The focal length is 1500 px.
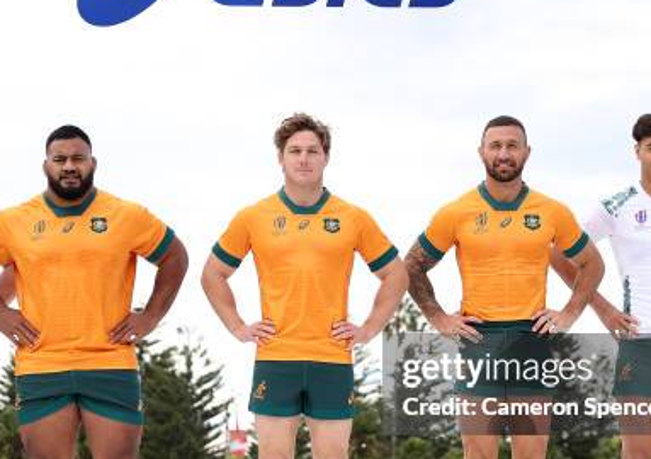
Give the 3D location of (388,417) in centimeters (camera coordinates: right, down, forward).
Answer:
(316, 944, 7554)

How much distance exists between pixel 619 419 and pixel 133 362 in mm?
3237

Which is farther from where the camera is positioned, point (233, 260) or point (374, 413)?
point (374, 413)

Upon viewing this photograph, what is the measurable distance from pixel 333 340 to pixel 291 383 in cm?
38

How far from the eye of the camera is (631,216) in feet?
33.3

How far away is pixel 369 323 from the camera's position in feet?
31.6

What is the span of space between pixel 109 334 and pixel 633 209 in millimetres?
3613

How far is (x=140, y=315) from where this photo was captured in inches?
367

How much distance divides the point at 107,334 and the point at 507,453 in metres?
60.8

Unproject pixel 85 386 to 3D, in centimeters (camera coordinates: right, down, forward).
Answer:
(-147, 96, 917)

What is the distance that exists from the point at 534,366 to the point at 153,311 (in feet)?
8.07

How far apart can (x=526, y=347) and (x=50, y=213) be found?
315 cm

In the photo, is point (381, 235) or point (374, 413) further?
point (374, 413)

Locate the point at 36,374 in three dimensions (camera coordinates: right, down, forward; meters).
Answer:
(-1.78, 0.90, 9.22)

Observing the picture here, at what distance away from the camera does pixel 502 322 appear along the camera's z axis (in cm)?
977

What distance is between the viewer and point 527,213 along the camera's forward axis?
32.8 ft

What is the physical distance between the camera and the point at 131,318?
9300mm

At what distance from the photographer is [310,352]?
31.0 feet

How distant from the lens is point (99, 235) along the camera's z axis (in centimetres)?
924

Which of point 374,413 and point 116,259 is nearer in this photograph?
point 116,259

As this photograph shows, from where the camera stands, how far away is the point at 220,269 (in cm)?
980
